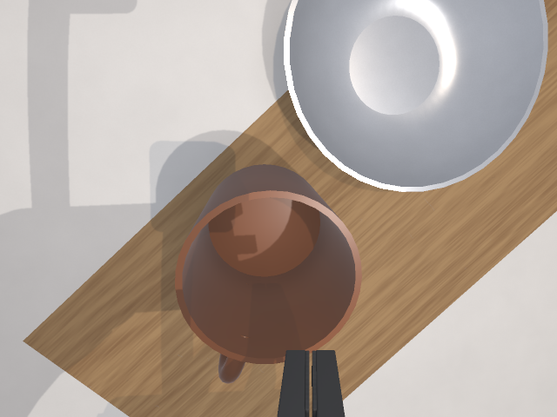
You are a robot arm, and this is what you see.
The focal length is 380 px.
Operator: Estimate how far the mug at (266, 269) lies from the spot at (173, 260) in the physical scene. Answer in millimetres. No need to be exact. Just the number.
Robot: 65
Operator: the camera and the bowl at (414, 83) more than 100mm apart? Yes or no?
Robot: yes
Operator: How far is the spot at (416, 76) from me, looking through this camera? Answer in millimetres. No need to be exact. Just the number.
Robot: 251
